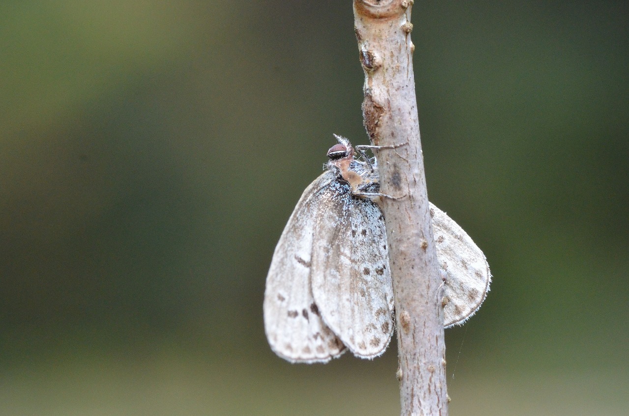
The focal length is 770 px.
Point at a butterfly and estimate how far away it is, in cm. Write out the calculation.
Location: (354, 267)
Opposite edges: (263, 307), (456, 224)
Apparent span = √((456 - 263)² + (307 - 224)²) = 210 px
Actual span ≈ 1.4 cm
Distance = focal length · actual span / apparent span = 770 · 1.4 / 210 = 5.1 cm
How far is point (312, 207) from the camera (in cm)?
5.3
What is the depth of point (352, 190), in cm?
5.2
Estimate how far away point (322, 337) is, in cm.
5.1
